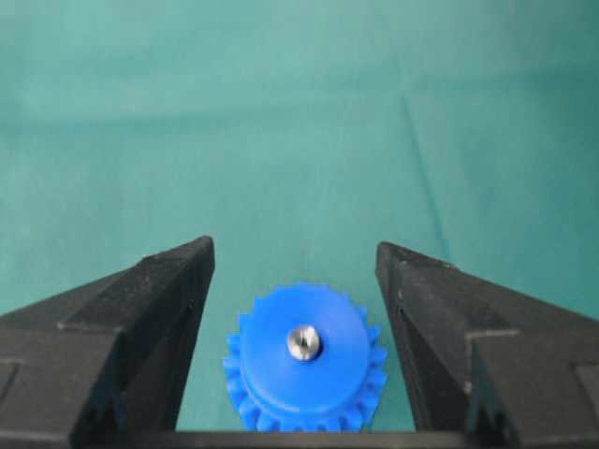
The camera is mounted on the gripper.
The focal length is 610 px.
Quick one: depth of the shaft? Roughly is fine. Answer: 9in
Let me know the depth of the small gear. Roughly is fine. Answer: 9in
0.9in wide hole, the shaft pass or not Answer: Yes
